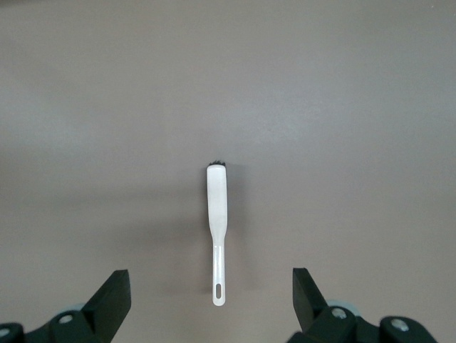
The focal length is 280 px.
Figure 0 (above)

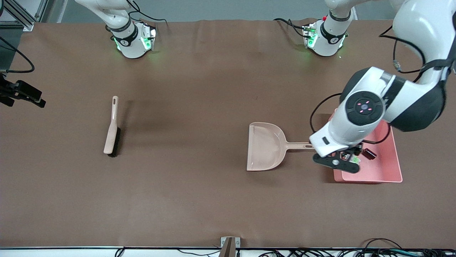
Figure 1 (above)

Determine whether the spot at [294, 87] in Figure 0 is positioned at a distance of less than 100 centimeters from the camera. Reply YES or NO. YES
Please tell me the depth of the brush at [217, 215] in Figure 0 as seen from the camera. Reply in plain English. In camera coordinates, the brush at [217, 215] in Figure 0 has a depth of 55.7 centimeters.
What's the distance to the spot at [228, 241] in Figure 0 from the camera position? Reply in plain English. The distance from the camera to the spot at [228, 241] in Figure 0 comes out to 61.3 centimeters.
